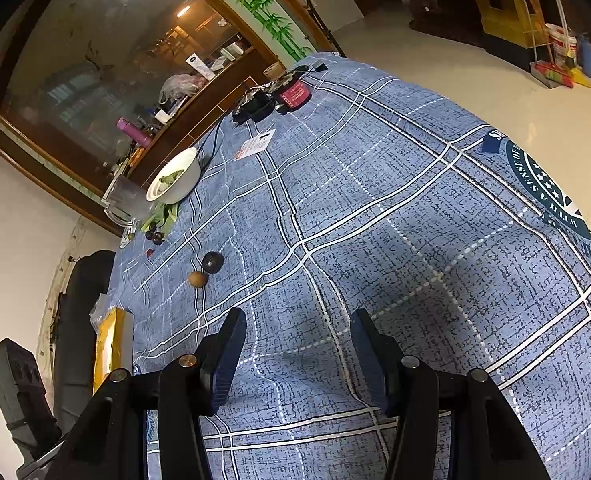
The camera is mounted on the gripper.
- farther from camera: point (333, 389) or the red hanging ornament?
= Not in frame.
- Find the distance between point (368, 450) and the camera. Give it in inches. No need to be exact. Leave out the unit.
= 4
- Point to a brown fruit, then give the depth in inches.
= (197, 279), 11 in
